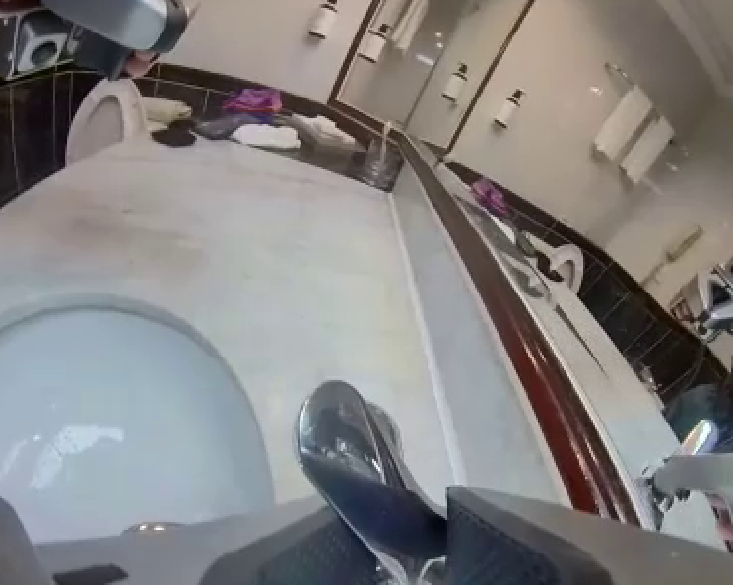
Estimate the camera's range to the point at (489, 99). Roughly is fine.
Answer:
42 inches.
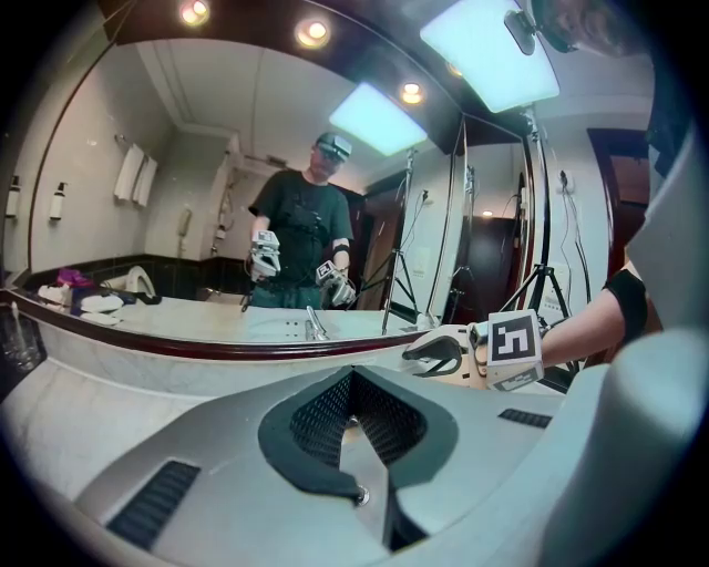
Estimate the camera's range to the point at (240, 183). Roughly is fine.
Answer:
64 inches.
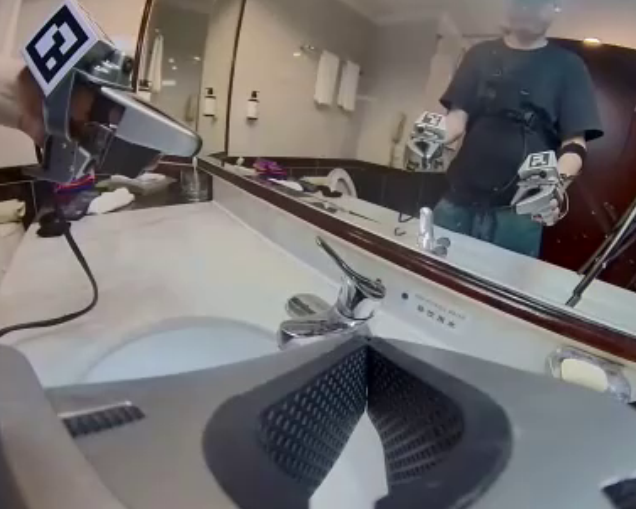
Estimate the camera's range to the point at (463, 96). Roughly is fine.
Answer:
27 inches.
